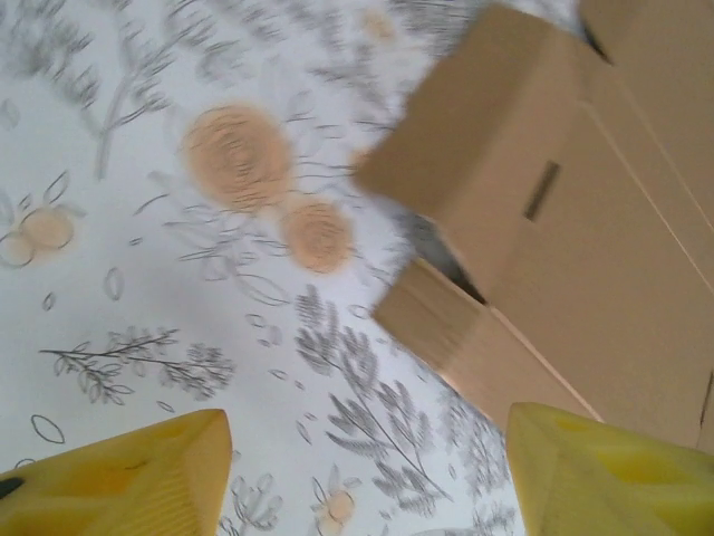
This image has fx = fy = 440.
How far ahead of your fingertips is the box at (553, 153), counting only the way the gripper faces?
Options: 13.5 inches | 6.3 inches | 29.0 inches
6.3 inches
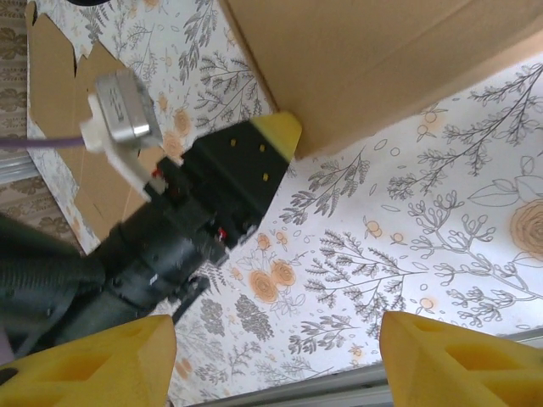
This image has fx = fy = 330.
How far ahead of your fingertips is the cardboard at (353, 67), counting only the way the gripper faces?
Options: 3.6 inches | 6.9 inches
6.9 inches
